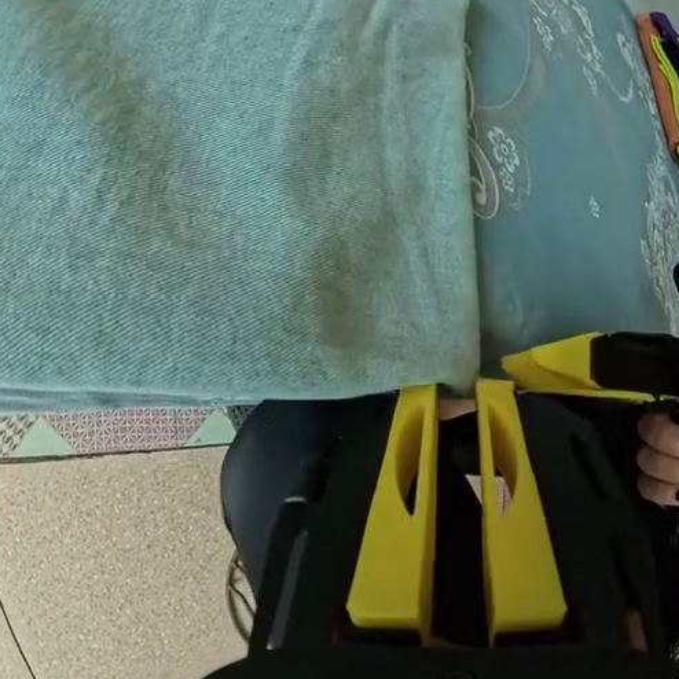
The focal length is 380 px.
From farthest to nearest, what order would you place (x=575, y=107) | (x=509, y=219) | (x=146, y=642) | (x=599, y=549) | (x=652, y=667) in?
(x=146, y=642) → (x=575, y=107) → (x=509, y=219) → (x=599, y=549) → (x=652, y=667)

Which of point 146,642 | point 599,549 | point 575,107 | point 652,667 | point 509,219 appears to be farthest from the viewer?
point 146,642

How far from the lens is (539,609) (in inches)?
1.95

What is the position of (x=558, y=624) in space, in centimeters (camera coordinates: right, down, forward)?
(3.5, 4.9, 4.7)

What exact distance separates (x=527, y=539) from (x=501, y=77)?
0.346m

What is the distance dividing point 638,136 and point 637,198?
0.172 meters

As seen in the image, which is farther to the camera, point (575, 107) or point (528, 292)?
point (575, 107)

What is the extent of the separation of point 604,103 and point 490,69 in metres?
0.320

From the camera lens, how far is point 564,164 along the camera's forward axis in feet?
1.007

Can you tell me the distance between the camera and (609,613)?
4.4 centimetres

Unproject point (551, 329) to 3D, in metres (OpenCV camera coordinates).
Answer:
(0.155, -0.011, 0.257)

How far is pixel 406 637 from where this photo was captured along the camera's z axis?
0.177ft

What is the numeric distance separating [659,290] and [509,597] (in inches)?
23.45

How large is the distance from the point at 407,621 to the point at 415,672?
0.043 feet

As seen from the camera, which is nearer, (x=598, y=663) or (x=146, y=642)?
(x=598, y=663)

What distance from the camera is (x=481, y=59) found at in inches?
9.99

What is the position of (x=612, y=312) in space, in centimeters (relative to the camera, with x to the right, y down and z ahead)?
(26.9, -3.6, 32.3)

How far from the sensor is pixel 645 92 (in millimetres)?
563

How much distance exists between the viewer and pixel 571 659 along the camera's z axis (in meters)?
0.036

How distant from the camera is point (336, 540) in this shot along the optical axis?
7.2cm

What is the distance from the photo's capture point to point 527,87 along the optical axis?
0.288m

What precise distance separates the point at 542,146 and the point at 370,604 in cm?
36.0
